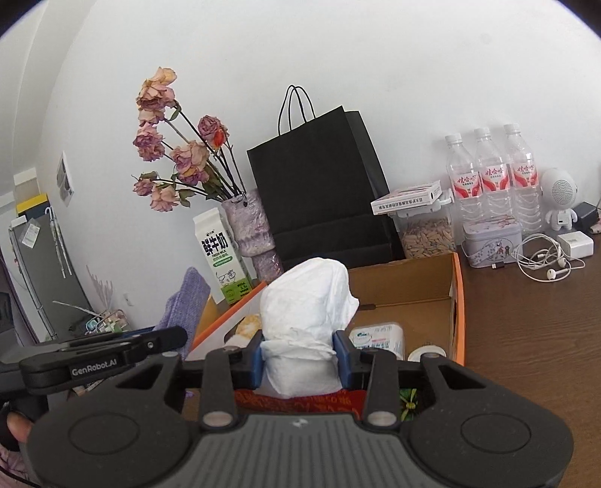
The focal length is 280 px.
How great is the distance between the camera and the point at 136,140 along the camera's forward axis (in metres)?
0.48

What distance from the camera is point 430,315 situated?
34.8cm

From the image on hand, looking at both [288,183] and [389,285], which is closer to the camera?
[389,285]

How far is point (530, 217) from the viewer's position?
15.47 inches

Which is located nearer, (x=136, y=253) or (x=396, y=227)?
(x=396, y=227)

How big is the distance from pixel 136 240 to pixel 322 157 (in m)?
1.06

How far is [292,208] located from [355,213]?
0.460 ft

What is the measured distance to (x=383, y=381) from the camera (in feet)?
0.24

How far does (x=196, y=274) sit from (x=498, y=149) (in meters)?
0.54

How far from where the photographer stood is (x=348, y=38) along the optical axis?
44.3cm

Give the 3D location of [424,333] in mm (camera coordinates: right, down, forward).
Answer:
(153, 78, 319)

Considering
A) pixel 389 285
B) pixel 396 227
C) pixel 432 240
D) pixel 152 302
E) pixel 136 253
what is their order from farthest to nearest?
pixel 152 302 > pixel 136 253 > pixel 396 227 > pixel 432 240 > pixel 389 285

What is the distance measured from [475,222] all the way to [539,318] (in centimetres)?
24.1

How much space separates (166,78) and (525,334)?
667 mm

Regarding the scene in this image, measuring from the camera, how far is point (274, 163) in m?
0.55

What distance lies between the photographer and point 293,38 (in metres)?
0.49

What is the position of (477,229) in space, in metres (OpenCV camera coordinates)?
(0.298, -0.071, 0.404)

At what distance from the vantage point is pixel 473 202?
1.452ft

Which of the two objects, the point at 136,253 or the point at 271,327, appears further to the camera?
the point at 136,253

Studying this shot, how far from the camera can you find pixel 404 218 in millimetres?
457

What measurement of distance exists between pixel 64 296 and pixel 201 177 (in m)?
2.47

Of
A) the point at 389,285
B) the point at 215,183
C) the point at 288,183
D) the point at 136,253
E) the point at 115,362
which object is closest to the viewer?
the point at 115,362

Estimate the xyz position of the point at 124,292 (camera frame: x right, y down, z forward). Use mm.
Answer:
(-1097, 137, 1485)
